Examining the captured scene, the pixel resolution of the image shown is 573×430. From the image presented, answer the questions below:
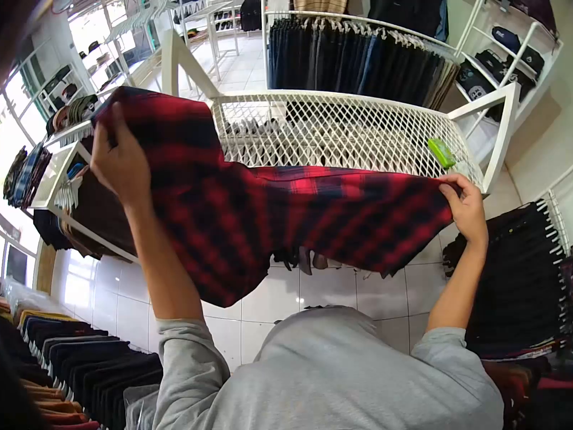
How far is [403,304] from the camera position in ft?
4.480

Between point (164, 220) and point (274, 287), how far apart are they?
121.7 cm

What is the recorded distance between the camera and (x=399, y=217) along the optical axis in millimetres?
431

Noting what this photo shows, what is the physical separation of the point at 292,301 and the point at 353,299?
425 mm

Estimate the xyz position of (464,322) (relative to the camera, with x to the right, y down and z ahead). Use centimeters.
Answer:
(32.4, 20.8, 27.5)

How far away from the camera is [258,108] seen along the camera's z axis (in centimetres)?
66.5

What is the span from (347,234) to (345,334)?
33.1 cm

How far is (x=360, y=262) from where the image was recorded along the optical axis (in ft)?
2.185

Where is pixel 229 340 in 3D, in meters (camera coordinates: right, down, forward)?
(-0.411, 0.845, 1.299)

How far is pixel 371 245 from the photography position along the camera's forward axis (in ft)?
1.895

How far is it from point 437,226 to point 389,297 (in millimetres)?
1216

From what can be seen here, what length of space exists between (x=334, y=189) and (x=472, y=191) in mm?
244

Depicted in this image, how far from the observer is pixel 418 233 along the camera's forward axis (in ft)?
1.479

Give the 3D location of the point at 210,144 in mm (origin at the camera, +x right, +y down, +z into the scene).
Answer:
(-101, -91, 266)

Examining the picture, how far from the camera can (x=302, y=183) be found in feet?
1.040

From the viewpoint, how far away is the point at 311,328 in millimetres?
364

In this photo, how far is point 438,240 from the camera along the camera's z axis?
4.974 feet
